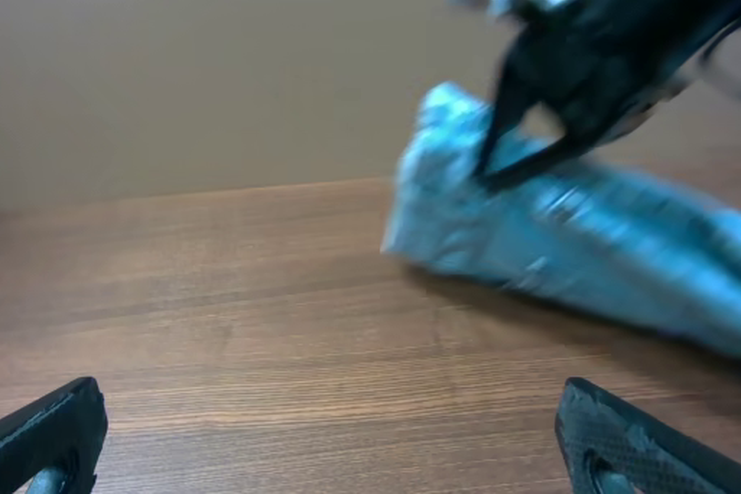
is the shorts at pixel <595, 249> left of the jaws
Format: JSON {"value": false}
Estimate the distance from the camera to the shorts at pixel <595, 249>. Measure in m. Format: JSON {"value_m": 0.293}
